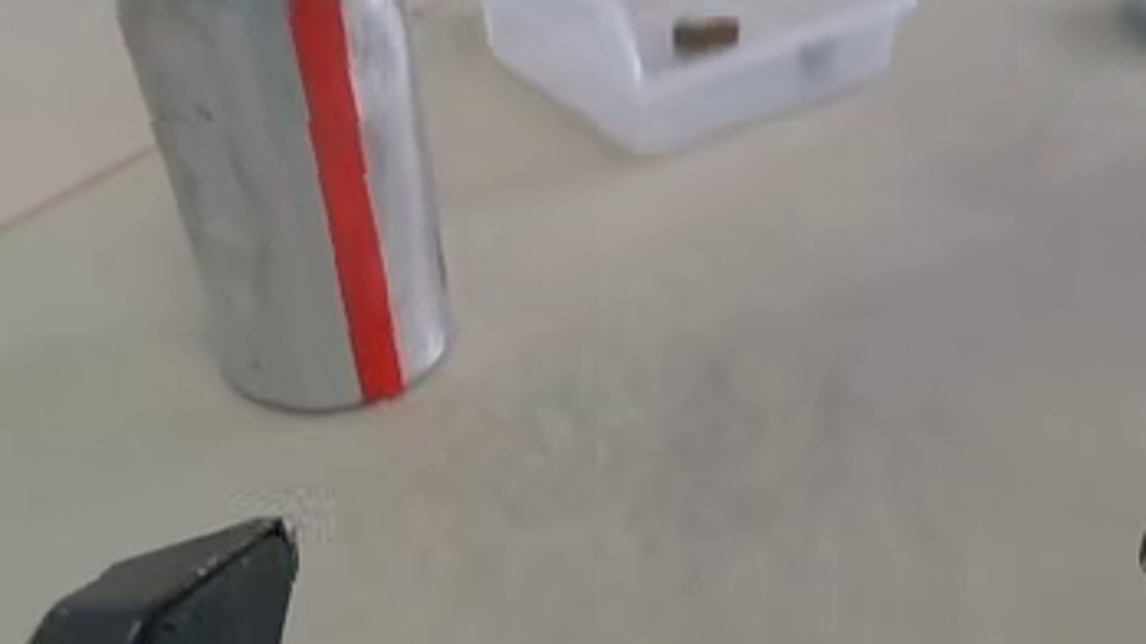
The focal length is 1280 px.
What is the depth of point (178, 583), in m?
0.08
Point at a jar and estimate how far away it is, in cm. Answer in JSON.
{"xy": [277, 100], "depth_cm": 25.0}
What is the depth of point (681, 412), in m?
0.31
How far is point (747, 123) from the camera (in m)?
0.41
